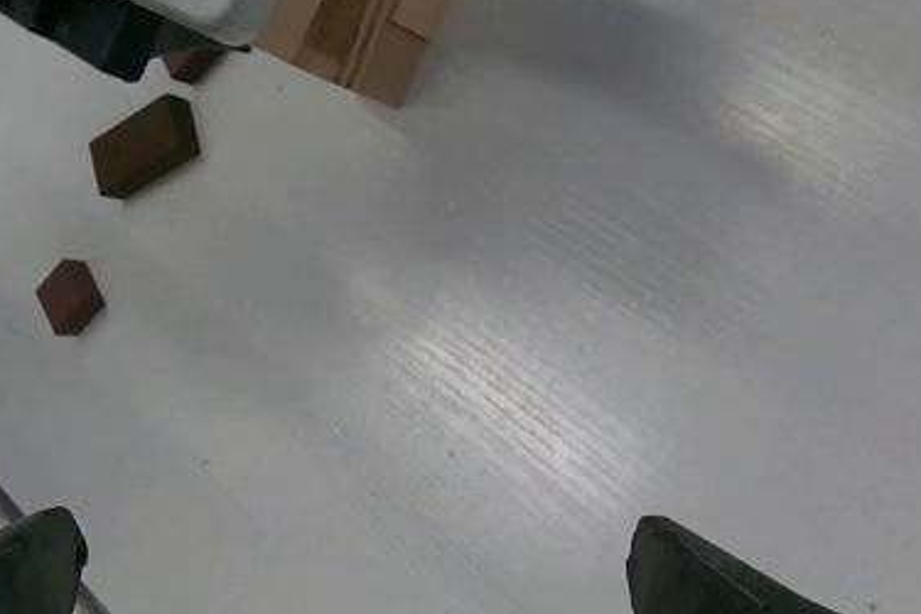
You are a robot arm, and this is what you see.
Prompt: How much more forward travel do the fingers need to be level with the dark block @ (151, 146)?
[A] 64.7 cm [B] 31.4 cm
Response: [B] 31.4 cm

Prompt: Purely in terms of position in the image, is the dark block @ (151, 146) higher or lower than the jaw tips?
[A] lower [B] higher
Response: [B] higher

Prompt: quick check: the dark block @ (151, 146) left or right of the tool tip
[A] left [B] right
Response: [A] left

